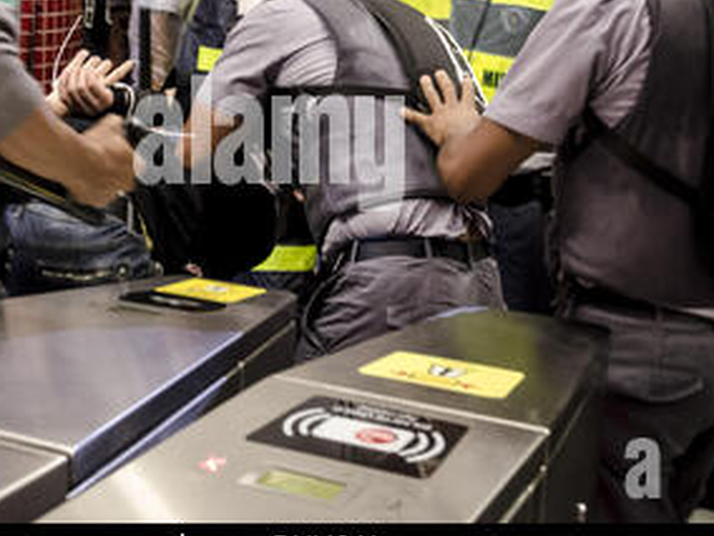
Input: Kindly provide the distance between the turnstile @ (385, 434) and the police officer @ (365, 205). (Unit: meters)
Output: about 0.94 m
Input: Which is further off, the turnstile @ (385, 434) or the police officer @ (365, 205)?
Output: the police officer
